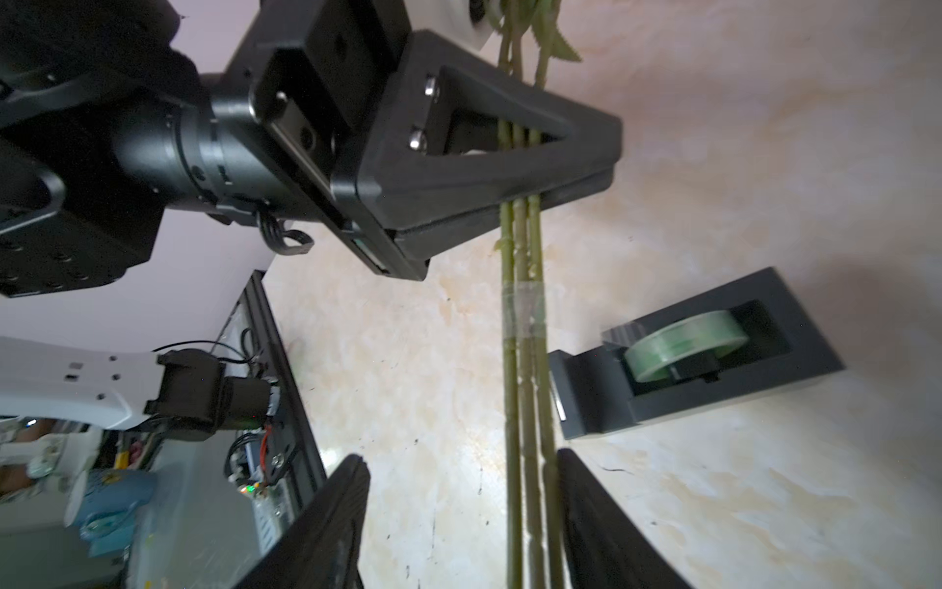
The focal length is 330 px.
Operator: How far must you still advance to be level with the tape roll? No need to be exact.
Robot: 0.06 metres
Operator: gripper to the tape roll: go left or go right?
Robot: right
